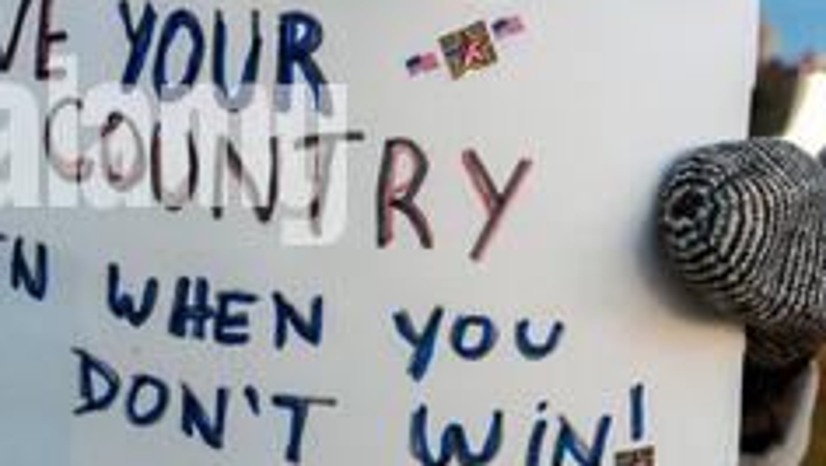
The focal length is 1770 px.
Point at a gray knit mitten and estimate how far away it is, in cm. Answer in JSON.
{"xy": [761, 247], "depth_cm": 103.5}
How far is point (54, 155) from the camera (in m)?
1.18
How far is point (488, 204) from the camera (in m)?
1.10
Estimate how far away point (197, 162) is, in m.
1.15
